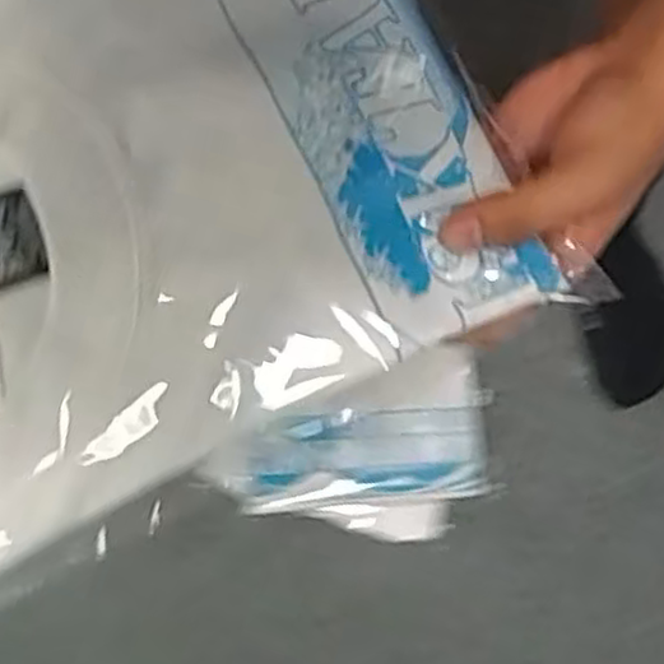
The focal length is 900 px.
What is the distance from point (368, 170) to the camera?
1.198 feet

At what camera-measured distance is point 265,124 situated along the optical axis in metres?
0.370

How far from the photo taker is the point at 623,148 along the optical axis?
35.5cm

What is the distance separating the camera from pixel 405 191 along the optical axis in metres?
0.370

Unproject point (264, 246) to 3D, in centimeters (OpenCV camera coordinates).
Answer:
(-2.7, -3.4, 35.7)

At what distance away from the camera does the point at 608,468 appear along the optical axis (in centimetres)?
93.2

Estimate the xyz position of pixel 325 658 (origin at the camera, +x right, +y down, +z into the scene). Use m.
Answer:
(-0.006, 0.307, 0.862)

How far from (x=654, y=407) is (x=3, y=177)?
770 mm

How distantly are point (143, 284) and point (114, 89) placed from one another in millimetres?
86

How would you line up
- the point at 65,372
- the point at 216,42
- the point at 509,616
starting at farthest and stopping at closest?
the point at 509,616 → the point at 216,42 → the point at 65,372

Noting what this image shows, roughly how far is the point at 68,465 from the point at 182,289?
7.9cm

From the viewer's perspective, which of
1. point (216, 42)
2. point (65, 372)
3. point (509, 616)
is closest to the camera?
point (65, 372)

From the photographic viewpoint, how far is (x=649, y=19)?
375 mm

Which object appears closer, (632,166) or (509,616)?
(632,166)

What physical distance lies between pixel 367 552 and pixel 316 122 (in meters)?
0.604

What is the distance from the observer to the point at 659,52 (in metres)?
0.361

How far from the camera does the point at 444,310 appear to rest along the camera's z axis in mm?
356

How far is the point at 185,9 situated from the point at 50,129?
81 millimetres

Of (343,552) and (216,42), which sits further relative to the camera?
(343,552)

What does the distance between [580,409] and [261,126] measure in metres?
0.669

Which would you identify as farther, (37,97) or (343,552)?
(343,552)

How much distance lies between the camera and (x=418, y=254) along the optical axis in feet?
1.192

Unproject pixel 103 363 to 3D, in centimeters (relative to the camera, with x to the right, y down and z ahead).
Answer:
(-8.7, 1.2, 34.5)
